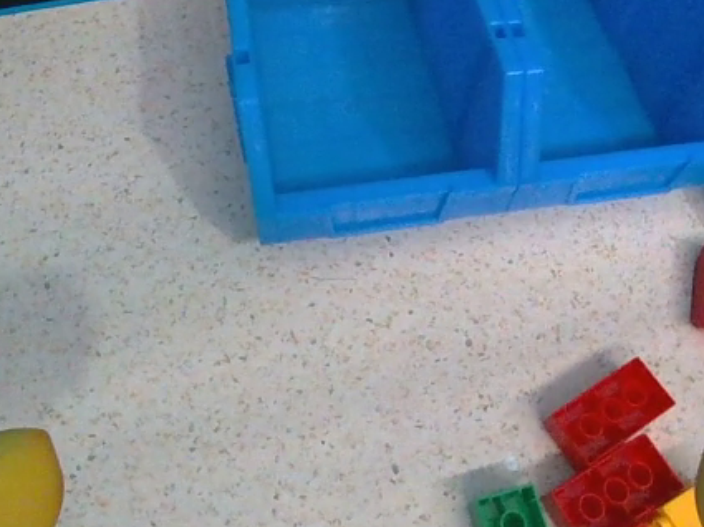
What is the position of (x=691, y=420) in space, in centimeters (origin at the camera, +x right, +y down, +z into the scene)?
(19.5, 9.0, 36.9)

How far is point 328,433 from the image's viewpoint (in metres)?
0.361

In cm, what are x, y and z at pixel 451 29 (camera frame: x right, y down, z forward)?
(6.5, -15.4, 41.4)

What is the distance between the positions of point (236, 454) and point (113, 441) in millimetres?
67

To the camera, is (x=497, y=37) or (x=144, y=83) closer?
(x=497, y=37)

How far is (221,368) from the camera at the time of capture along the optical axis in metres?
0.376

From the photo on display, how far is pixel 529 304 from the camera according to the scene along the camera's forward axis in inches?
15.70

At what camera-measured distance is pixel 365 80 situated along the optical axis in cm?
47.2

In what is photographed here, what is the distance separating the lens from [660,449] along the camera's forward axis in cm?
36.1

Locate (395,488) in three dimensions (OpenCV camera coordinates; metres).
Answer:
(0.023, 0.119, 0.349)

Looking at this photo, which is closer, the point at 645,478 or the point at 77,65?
the point at 645,478

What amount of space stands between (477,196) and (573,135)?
12.7 centimetres

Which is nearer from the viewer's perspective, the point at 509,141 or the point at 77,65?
the point at 509,141

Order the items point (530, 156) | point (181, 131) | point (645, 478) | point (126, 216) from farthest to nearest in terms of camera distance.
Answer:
1. point (181, 131)
2. point (126, 216)
3. point (530, 156)
4. point (645, 478)

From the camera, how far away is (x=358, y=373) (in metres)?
0.377

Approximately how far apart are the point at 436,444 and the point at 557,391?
78mm

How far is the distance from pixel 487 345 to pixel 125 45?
1.138ft

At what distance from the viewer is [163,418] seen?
36.2cm

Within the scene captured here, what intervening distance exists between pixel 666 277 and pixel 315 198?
0.232 m

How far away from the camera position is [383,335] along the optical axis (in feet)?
1.271

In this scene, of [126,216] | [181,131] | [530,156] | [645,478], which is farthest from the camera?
[181,131]

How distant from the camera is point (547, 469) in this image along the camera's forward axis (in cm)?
35.5

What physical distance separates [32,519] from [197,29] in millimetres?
467
